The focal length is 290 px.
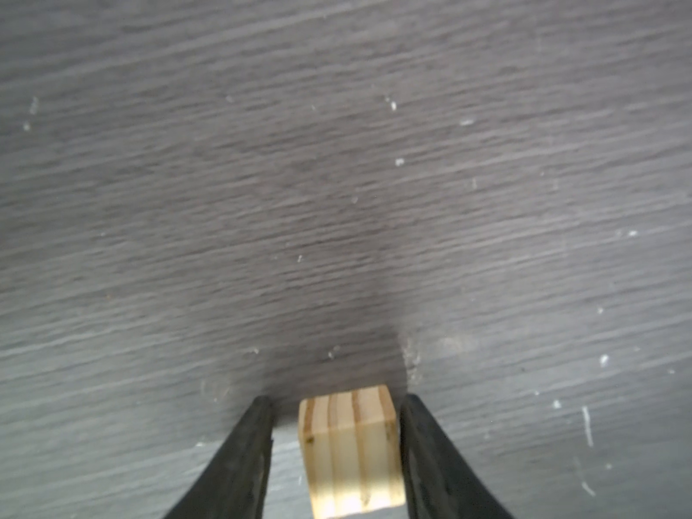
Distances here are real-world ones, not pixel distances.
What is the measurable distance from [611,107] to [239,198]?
0.351 feet

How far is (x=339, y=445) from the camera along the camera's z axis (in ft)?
0.258

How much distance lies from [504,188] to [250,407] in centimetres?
9.6

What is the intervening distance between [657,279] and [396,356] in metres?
0.086

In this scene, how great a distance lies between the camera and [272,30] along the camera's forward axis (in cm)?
7.2

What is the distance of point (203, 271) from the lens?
84 millimetres

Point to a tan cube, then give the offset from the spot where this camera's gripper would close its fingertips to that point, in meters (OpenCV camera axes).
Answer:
(350, 448), offset (0.006, -0.001, -0.017)

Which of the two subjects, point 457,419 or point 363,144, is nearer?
point 363,144

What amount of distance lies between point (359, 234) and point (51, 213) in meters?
0.086

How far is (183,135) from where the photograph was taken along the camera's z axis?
7.5 cm

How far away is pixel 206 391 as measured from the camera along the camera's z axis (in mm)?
92

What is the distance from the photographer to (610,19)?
0.079 m

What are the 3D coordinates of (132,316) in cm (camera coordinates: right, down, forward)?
(-6.4, 1.6, 8.4)

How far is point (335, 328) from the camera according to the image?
3.60 inches

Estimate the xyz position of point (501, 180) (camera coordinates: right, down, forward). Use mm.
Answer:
(45, -21, 86)

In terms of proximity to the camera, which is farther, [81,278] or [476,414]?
[476,414]

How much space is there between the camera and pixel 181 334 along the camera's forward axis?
0.286 ft
